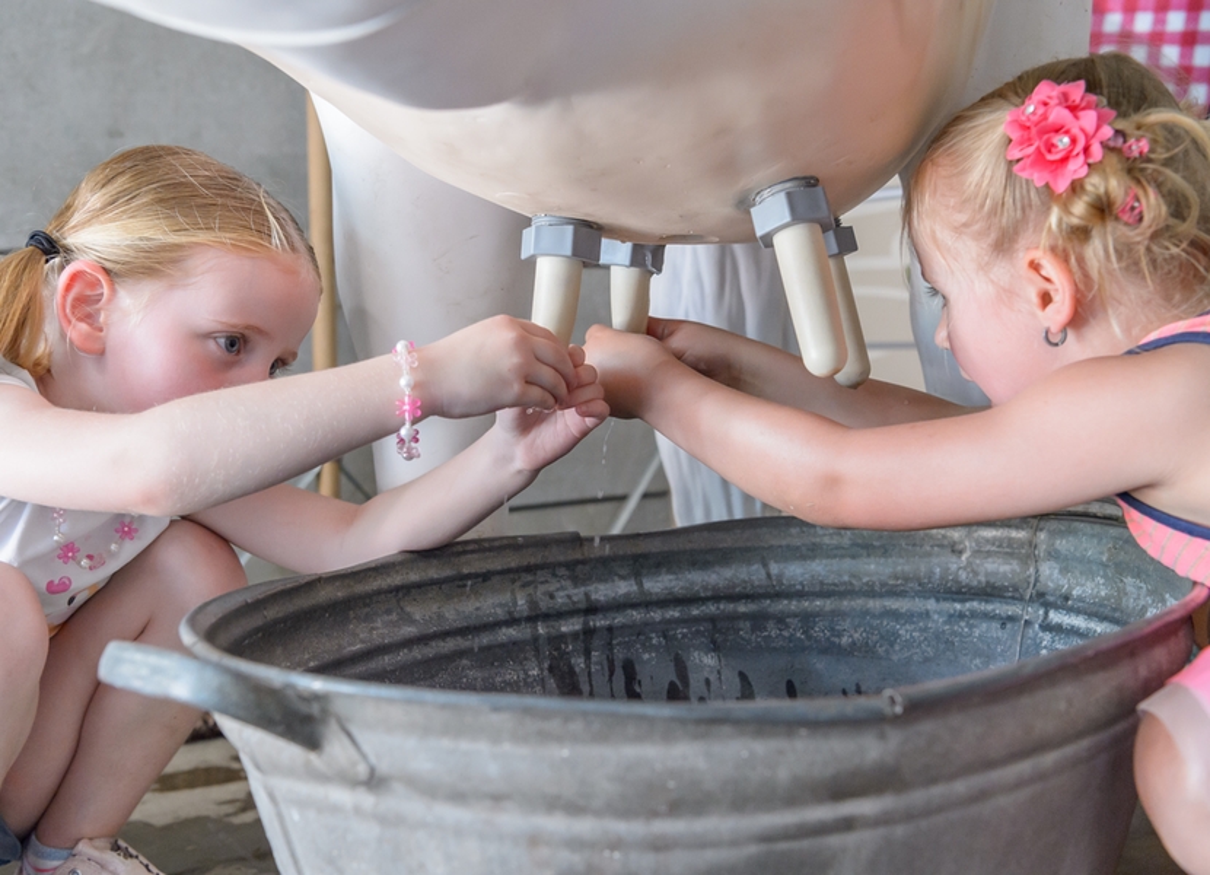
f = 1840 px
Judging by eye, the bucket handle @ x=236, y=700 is 3.2ft from the camera.
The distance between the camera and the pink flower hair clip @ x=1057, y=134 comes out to 4.1ft.
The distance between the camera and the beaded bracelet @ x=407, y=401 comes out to 4.1ft.
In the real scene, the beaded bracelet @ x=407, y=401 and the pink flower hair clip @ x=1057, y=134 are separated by 1.6ft, point to point.
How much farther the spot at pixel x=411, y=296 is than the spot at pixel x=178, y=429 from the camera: 1.1ft.
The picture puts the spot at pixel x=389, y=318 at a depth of 5.1ft.
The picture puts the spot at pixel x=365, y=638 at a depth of 4.2ft.
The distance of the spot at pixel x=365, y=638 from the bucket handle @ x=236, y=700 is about 1.0ft.
